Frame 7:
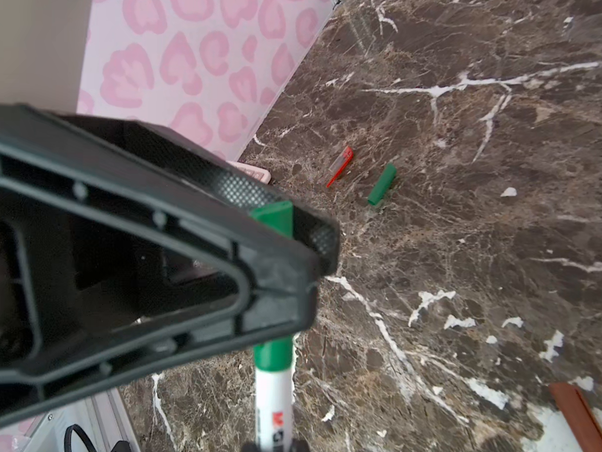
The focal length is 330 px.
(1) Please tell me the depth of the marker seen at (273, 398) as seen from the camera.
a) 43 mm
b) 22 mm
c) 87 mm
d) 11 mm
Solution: c)
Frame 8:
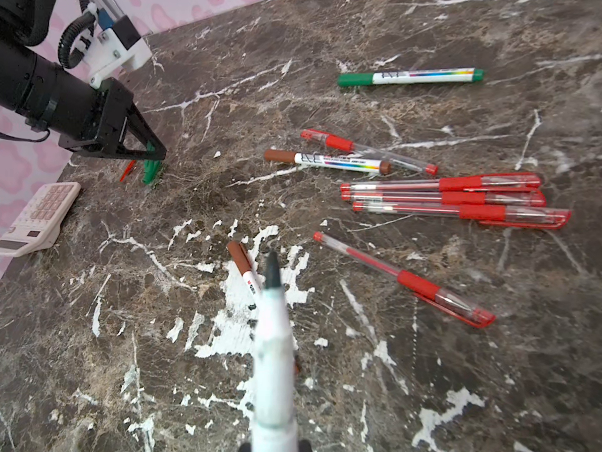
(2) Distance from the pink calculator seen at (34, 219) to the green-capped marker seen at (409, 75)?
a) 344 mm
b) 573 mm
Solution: b)
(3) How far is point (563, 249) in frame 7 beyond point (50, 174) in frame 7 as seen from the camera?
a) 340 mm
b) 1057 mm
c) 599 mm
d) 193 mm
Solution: d)
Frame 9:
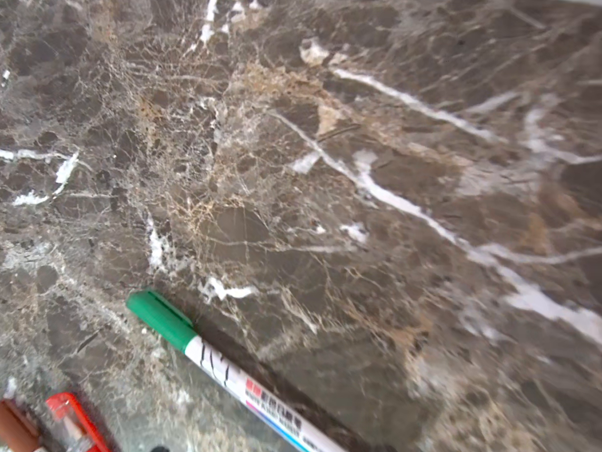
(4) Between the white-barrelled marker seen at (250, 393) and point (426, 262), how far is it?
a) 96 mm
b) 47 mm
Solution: a)
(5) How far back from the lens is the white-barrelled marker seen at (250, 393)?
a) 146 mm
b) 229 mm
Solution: a)
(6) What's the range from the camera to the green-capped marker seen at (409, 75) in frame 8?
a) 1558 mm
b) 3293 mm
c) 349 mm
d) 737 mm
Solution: c)
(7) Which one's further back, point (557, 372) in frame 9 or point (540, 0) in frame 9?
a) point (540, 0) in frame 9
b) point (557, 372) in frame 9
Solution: a)
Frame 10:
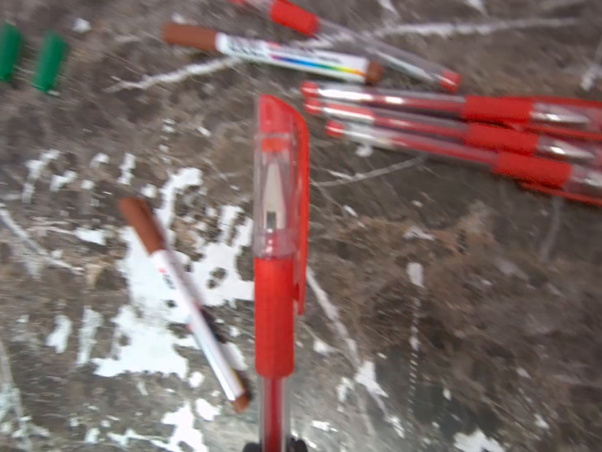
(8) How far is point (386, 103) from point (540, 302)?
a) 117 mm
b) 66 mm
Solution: a)
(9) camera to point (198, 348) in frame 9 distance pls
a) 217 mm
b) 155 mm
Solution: b)
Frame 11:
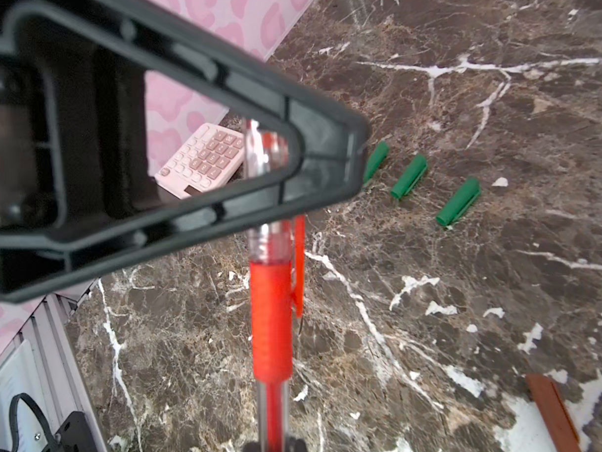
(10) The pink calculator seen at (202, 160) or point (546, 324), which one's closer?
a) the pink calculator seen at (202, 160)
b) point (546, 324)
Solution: b)
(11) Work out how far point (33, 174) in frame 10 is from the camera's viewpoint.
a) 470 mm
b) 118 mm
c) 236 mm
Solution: c)
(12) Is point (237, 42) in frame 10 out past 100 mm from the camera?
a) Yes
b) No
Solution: a)
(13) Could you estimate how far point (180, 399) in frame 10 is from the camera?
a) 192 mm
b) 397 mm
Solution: a)
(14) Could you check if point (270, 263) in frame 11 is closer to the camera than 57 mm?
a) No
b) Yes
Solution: a)
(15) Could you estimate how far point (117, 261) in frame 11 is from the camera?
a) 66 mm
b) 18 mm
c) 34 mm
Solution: a)
